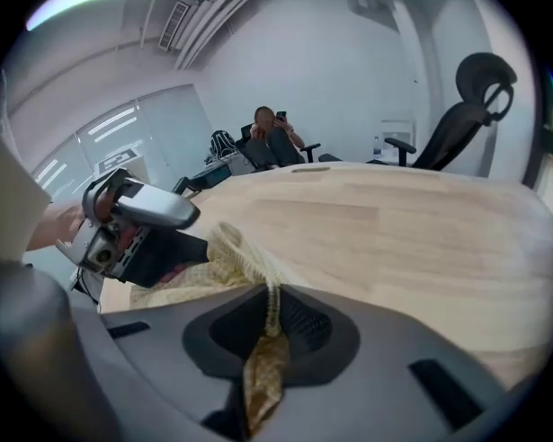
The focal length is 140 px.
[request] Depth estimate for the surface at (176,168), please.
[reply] 6.2 ft.
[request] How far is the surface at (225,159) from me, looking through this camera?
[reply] 6.2 ft.
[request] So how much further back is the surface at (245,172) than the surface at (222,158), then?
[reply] 0.9 ft.
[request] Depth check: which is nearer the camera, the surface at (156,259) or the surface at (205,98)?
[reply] The surface at (156,259).
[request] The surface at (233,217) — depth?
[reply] 0.9 ft.
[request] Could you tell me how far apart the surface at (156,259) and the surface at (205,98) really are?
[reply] 10.2 ft.
